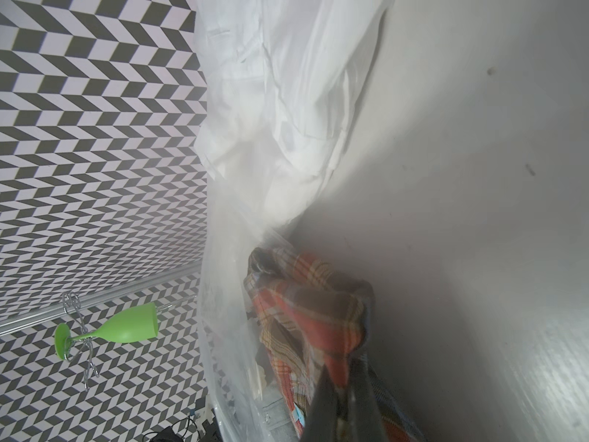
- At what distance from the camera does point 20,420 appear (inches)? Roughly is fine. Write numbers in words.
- twenty-seven inches
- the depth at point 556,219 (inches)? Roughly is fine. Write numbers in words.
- three inches
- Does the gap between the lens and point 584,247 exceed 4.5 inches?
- nope
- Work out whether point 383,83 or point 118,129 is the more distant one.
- point 118,129
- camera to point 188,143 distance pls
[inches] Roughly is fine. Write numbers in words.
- nineteen inches
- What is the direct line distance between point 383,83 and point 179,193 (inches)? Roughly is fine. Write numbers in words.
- twenty-three inches
